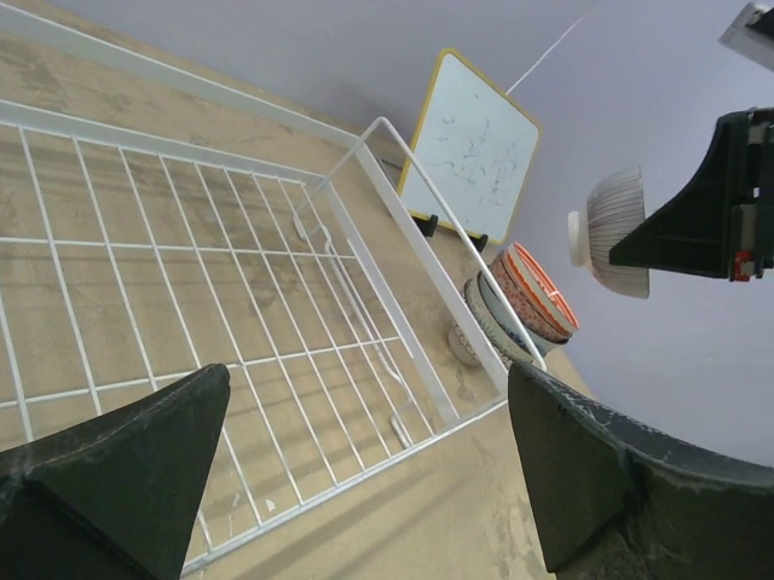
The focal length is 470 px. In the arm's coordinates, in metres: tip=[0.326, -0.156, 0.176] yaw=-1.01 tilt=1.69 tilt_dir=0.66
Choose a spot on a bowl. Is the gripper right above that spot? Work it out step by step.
Bowl: pixel (547, 299)
Spot straight below the gripper: (161, 548)
Error right in the picture ≈ 0.230 m
Error up in the picture ≈ 0.244 m
Picture right, in the arm's axes = (cos(yaw), sin(yaw)) = (cos(-1.01), sin(-1.01)) = (0.532, -0.847)
Picture up, in the arm's axes = (-sin(yaw), cos(yaw)) = (0.847, 0.532)
Move = error right × picture right + error up × picture up = 0.230 × (0.532, -0.847) + 0.244 × (0.847, 0.532) = (0.329, -0.065) m
Goal = tip + move = (0.326, -0.156) + (0.329, -0.065) = (0.655, -0.221) m
Distance to move = √(0.329² + (-0.065)²) = 0.335 m
Lined up (within 0.02 m)? 0.335 ≥ 0.02, so no
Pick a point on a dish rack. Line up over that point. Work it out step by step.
Dish rack: pixel (224, 198)
Spot straight below the gripper: (161, 548)
Error right in the picture ≈ -0.054 m (measured in the arm's xy plane; from this camera angle, the point appears right of the landing spot)
Error up in the picture ≈ 0.282 m
Picture right, in the arm's axes = (cos(yaw), sin(yaw)) = (cos(-1.01), sin(-1.01)) = (0.532, -0.847)
Picture up, in the arm's axes = (-sin(yaw), cos(yaw)) = (0.847, 0.532)
Move = error right × picture right + error up × picture up = -0.054 × (0.532, -0.847) + 0.282 × (0.847, 0.532) = (0.210, 0.196) m
Goal = tip + move = (0.326, -0.156) + (0.210, 0.196) = (0.536, 0.040) m
Distance to move = √(0.210² + 0.196²) = 0.287 m
Lined up before moving (within 0.02 m)? 0.287 ≥ 0.02, so no
